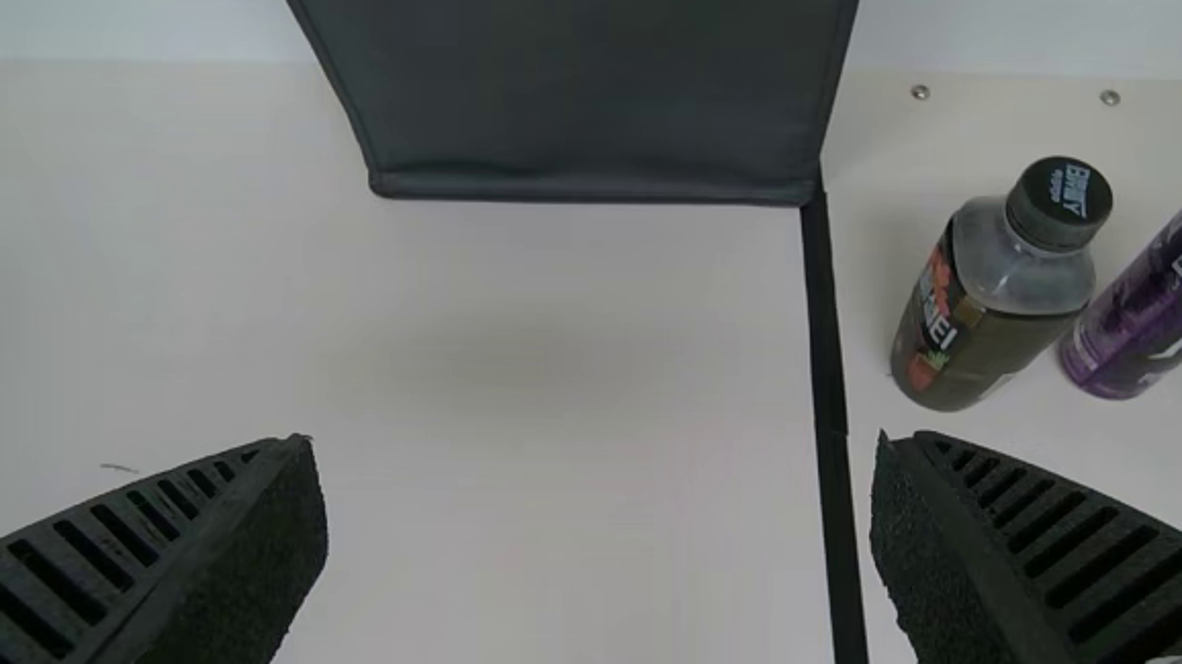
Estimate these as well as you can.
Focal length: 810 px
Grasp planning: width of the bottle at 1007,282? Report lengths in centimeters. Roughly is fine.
Approximately 8 cm.
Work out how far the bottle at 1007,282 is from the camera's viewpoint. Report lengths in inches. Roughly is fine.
Somewhere near 15 in.
